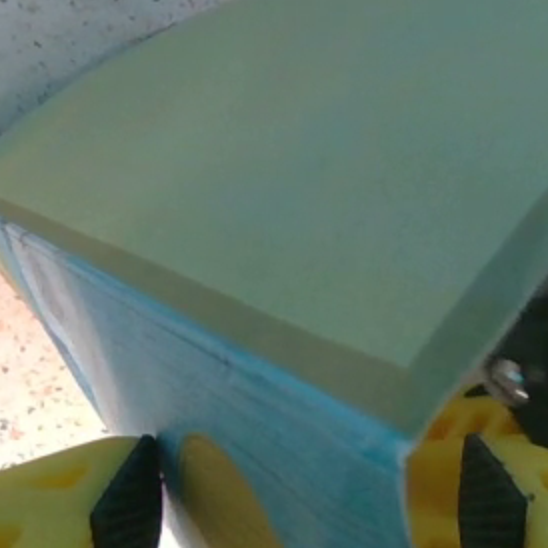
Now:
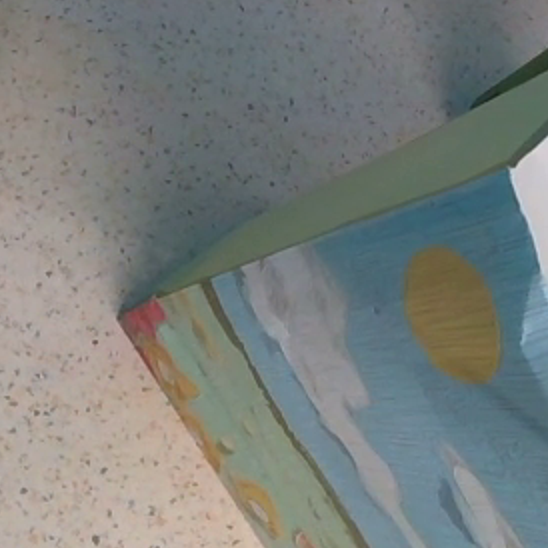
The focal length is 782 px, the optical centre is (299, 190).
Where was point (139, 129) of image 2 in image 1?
out of view
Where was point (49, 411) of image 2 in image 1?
out of view
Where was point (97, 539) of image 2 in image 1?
out of view
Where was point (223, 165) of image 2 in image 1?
out of view
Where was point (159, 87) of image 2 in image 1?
out of view
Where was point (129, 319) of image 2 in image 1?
out of view
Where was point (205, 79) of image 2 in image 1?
out of view
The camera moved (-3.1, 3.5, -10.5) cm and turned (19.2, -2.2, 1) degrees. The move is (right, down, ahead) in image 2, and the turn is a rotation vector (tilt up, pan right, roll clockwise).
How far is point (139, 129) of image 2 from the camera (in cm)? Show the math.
Same point in image 1: out of view, so can't triangulate
Depth ≈ 40.1 cm
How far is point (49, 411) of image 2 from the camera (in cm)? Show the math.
Same point in image 1: out of view, so can't triangulate
Depth ≈ 34.5 cm
